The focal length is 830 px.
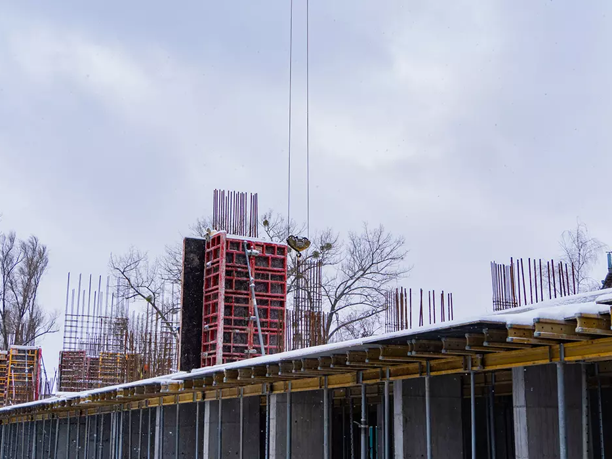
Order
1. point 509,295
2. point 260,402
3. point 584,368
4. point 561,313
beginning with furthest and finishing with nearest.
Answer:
point 260,402
point 509,295
point 584,368
point 561,313

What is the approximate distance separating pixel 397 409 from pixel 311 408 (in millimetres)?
3681

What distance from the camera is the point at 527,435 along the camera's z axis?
10.1 m

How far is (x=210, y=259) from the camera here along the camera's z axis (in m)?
25.5

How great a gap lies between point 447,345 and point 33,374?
39455 millimetres

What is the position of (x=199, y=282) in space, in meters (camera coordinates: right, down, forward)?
(-3.25, 1.64, 25.53)

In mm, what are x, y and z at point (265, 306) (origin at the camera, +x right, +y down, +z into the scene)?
(-1246, 2367, 25510)

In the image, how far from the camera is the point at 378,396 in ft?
62.5

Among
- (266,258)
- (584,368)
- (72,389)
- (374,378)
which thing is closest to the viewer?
(584,368)

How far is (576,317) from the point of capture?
26.0 ft

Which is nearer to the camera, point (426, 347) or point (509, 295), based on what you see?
point (426, 347)

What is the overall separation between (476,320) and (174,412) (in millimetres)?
14626

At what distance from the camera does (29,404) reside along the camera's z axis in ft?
86.9

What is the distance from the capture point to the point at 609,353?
861 centimetres

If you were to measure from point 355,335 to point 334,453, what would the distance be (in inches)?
670

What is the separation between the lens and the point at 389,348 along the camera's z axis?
1107 centimetres

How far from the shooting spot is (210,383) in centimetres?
1651

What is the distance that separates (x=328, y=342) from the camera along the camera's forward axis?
39.7 metres

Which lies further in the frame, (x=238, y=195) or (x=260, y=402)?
(x=238, y=195)

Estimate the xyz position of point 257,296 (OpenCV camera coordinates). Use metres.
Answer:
(-1.47, 2.02, 25.22)

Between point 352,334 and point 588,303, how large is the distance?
32.8 metres

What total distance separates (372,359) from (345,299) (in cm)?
2960

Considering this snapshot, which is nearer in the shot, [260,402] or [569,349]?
[569,349]
